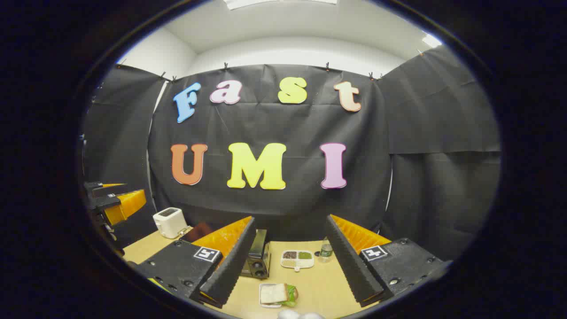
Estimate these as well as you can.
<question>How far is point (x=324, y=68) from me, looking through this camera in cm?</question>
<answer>About 89.0 cm.</answer>
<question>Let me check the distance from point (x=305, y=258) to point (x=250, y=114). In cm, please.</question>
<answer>About 99.2 cm.</answer>
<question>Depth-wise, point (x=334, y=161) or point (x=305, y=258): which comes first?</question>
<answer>Point (x=305, y=258).</answer>
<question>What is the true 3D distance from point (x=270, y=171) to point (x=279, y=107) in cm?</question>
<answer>About 46.8 cm.</answer>
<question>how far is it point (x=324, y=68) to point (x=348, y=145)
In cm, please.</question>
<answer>About 74.9 cm.</answer>
